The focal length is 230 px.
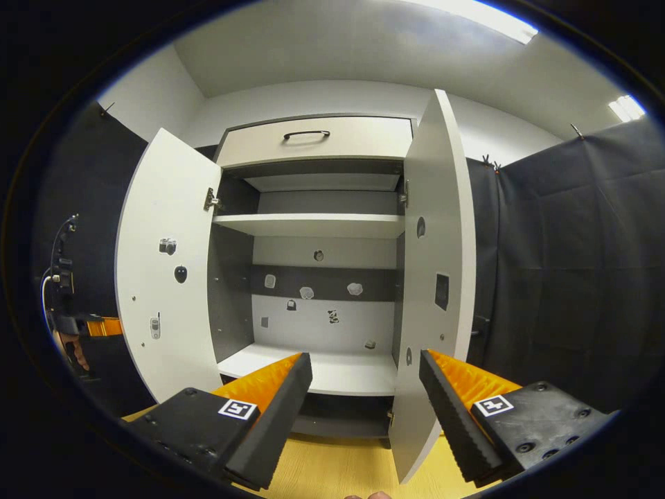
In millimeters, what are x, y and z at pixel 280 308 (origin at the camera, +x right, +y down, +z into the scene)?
(-176, 217, 695)

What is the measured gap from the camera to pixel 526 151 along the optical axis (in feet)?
3.63

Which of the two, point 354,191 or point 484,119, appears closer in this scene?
point 354,191

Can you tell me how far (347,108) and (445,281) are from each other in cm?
149.9

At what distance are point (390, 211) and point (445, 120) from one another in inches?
20.61

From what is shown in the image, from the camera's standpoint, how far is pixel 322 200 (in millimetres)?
717

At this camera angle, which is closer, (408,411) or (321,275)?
(408,411)

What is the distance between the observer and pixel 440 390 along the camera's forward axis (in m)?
0.08

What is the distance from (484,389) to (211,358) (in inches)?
21.74

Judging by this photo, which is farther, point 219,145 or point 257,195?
point 257,195

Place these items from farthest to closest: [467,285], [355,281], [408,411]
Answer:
[355,281] > [408,411] > [467,285]

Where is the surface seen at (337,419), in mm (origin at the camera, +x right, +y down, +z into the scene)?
(-10, 581, 486)

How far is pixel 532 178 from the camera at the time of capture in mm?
713

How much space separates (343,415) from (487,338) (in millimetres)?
764

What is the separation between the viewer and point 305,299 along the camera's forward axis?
2.276 ft

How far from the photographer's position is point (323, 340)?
0.68 meters

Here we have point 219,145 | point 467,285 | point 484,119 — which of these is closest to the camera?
point 467,285

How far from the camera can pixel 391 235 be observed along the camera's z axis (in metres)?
0.63

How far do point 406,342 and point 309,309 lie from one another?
1.289 ft

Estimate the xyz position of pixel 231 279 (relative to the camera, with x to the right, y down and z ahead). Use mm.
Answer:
(-284, 91, 569)

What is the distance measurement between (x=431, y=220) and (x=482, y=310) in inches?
34.41

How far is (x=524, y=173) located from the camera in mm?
765

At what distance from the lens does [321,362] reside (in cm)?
56.9
